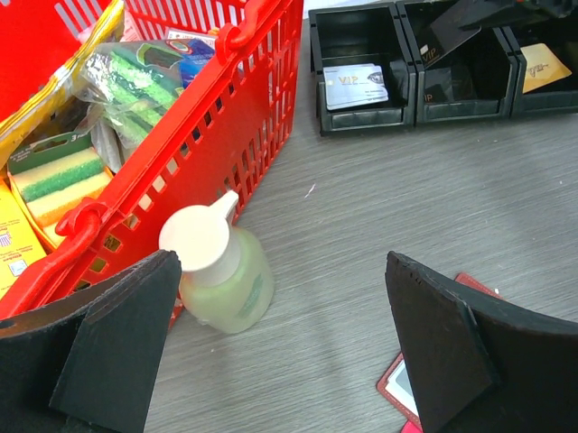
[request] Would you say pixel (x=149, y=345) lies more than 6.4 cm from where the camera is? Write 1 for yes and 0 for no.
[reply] 1
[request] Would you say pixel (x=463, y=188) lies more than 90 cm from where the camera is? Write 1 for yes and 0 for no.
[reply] 0
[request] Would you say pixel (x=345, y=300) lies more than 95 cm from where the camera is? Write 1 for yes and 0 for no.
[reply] 0
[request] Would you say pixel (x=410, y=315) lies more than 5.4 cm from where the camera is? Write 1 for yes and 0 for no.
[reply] 1
